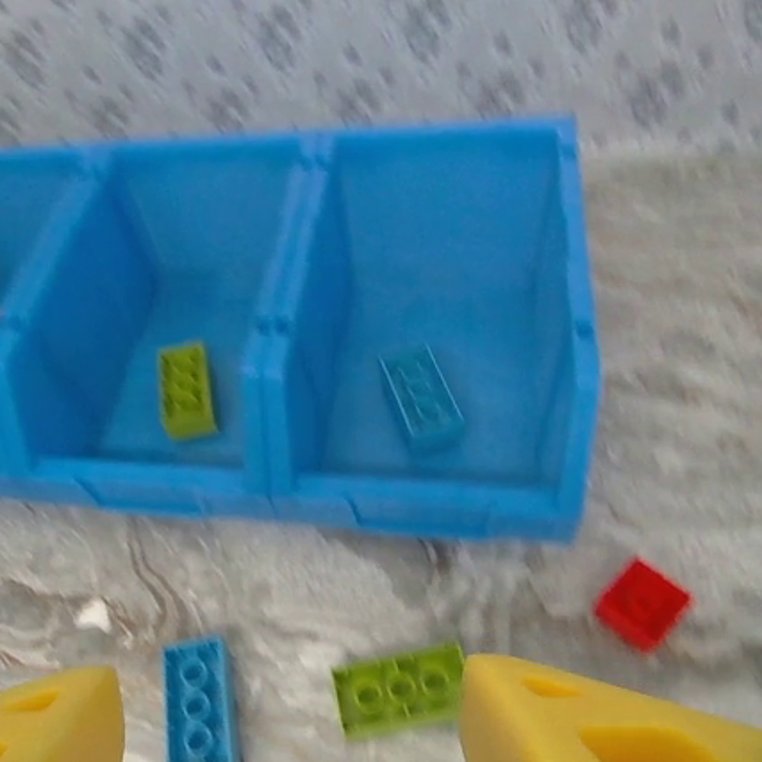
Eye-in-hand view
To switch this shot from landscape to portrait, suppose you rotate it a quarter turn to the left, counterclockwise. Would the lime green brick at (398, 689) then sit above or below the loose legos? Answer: above
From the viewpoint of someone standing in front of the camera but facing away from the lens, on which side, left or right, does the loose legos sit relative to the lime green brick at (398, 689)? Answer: left
